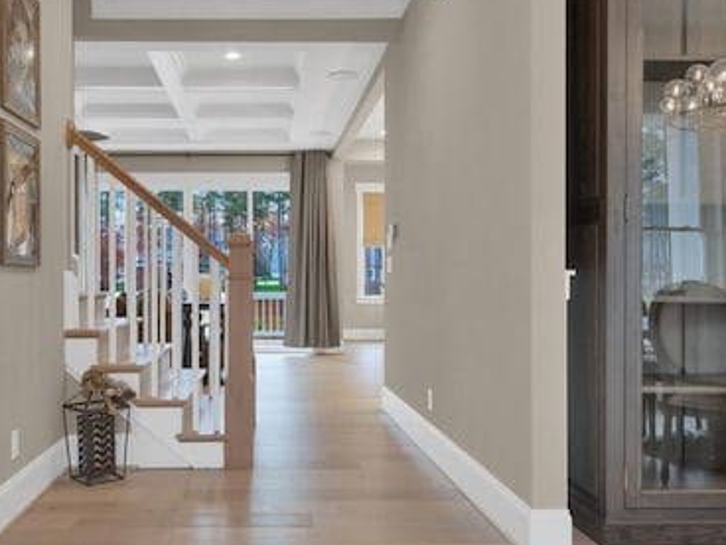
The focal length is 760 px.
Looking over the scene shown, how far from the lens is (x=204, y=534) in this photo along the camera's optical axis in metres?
2.92

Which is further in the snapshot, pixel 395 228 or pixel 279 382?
pixel 279 382

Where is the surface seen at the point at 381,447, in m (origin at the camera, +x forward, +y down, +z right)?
(4.71, 1.08, 0.11)

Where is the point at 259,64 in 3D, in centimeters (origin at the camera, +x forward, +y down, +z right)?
(742, -201, -102)

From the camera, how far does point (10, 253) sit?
3.00 meters

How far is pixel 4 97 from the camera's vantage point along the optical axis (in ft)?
9.80

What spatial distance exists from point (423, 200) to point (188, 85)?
4.00m

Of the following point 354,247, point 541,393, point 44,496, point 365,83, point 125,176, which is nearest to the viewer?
point 541,393

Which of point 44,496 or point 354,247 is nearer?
point 44,496

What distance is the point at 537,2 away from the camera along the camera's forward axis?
2.88 m

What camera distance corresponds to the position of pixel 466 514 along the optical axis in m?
3.35

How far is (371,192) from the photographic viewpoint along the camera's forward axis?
12.2 m

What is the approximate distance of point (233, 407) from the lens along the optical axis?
4034 mm

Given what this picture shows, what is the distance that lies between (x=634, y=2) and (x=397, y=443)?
2.85 m

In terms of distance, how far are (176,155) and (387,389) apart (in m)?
6.35

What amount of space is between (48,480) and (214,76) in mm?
5084

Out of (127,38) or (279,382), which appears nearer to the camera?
(127,38)

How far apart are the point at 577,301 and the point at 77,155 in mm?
2823

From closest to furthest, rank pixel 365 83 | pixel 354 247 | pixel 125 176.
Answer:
1. pixel 125 176
2. pixel 365 83
3. pixel 354 247

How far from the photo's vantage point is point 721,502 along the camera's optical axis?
9.98ft

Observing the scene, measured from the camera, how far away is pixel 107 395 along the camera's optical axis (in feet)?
12.2

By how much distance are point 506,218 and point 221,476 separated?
1.96 m

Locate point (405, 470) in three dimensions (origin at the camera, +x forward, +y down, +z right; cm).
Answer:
(411, 107, 22)
